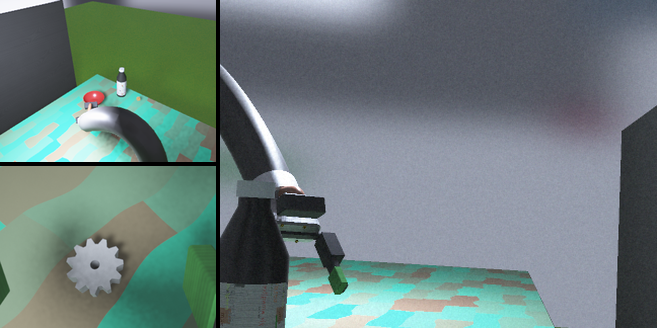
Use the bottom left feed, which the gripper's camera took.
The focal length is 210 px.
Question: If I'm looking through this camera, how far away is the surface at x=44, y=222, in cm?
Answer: Roughly 18.3 cm from the viewpoint.

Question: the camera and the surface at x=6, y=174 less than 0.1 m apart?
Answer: no

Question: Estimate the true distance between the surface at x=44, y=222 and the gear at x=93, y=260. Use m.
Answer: They're about 0.062 m apart.

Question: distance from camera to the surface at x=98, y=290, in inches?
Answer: 6.0 in or so.

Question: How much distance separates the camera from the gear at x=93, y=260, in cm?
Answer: The camera is 15.2 cm from the gear at x=93, y=260.

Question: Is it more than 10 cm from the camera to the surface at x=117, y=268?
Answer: yes

